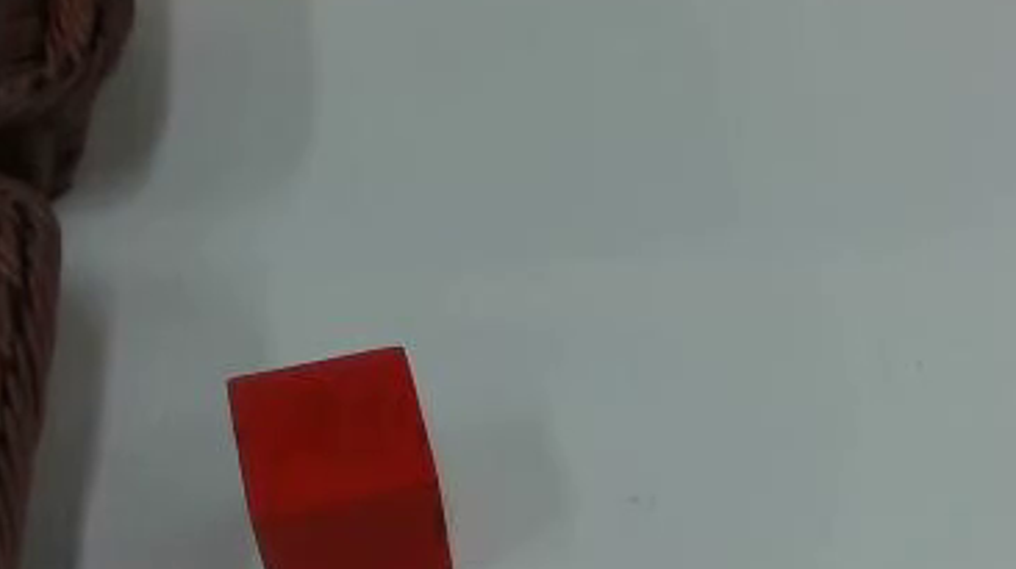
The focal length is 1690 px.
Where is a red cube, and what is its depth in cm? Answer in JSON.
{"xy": [331, 434], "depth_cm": 44.2}
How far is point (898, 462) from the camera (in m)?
0.494
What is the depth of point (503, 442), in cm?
50.3
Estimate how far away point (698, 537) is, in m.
0.478
